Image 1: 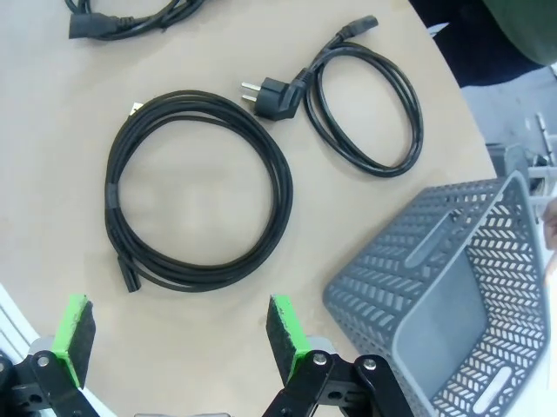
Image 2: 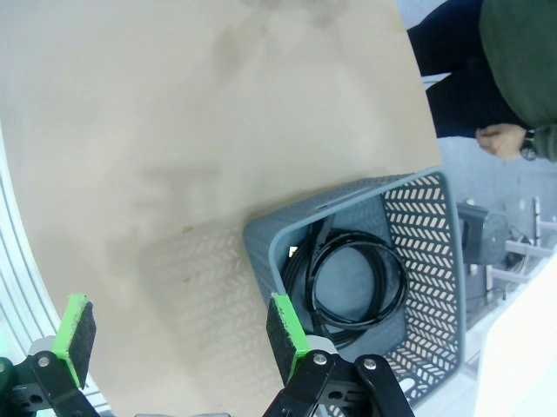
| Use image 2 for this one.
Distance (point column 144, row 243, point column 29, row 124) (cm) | 20.3 |
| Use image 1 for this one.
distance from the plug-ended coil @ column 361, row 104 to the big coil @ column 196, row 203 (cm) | 20.5 |
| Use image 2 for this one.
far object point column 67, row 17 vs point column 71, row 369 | point column 67, row 17 |
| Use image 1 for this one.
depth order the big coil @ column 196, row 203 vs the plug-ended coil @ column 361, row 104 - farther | plug-ended coil |
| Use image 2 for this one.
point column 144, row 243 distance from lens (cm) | 33.1 |
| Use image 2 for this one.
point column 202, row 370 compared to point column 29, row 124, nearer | point column 29, row 124 |
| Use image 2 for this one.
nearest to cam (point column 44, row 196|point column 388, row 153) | point column 44, row 196 |
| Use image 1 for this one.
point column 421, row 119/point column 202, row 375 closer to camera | point column 202, row 375 |
